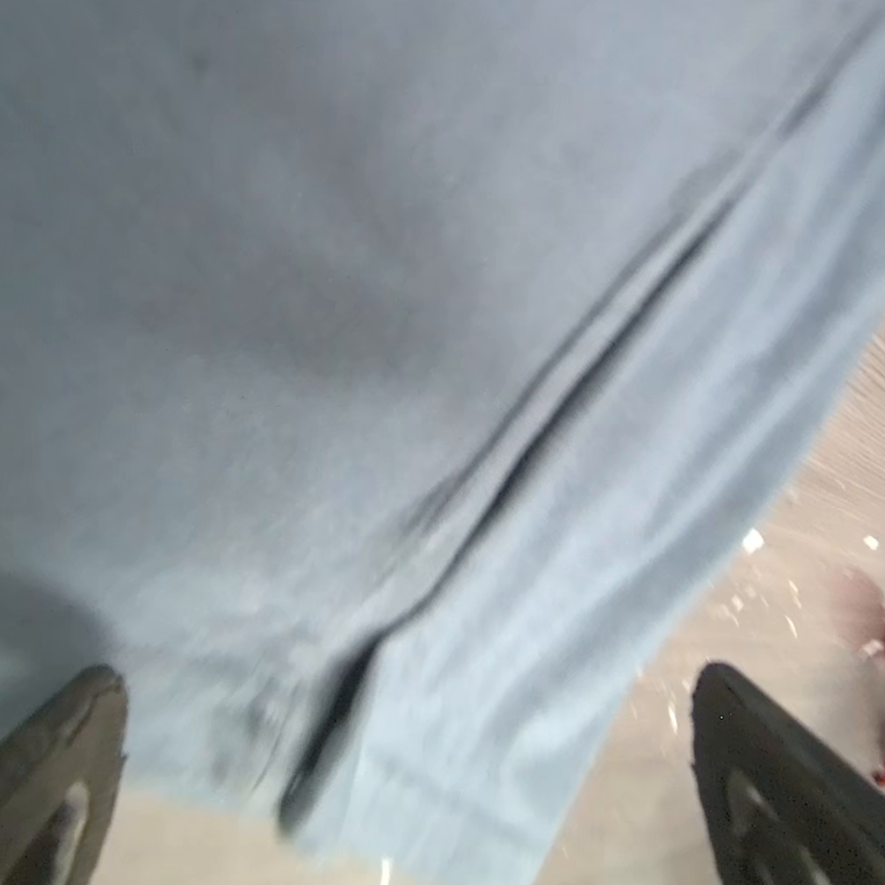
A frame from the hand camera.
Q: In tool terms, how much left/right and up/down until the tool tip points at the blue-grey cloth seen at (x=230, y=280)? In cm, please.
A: left: 2.7 cm, then up: 5.5 cm
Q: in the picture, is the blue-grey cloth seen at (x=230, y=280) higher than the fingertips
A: yes
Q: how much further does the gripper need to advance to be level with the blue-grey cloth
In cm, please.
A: 3.4 cm
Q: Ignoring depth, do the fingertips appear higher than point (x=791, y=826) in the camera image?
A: yes
